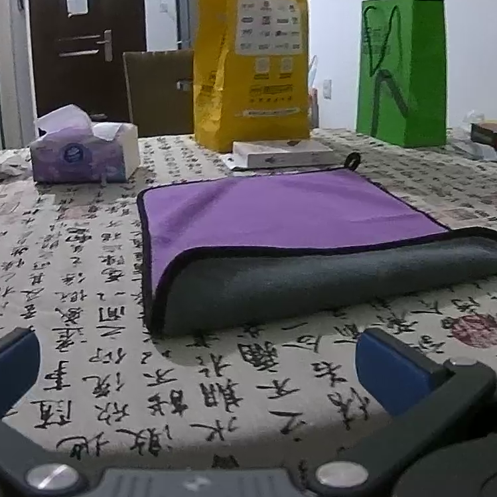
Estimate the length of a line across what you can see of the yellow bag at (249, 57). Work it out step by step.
Real span ≈ 19.3 cm
Opposite edges: (194, 58), (308, 56)
Span in pixels = √((308 − 194)² + (58 − 56)²) = 114 px
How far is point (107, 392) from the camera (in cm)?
25.2
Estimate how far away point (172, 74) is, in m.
1.48
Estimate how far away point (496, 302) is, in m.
0.31
